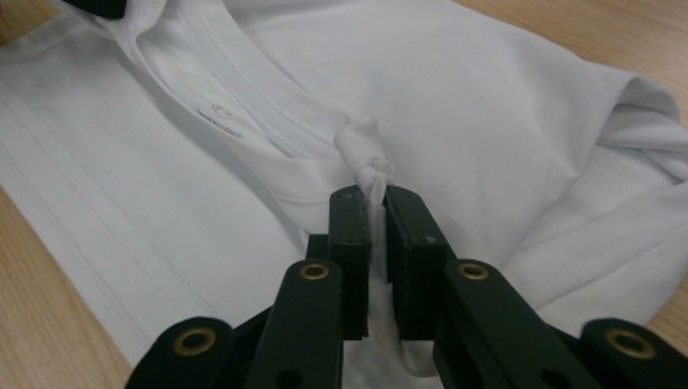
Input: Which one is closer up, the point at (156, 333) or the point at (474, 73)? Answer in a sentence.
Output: The nearer to the camera, of the point at (156, 333) and the point at (474, 73), is the point at (156, 333).
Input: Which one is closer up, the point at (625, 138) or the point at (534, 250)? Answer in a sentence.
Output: The nearer to the camera, of the point at (625, 138) and the point at (534, 250), is the point at (534, 250).
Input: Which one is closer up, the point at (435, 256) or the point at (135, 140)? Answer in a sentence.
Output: The nearer to the camera, of the point at (435, 256) and the point at (135, 140), is the point at (435, 256).
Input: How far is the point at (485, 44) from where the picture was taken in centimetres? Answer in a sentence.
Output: The point at (485, 44) appears at a camera distance of 16.7 cm.
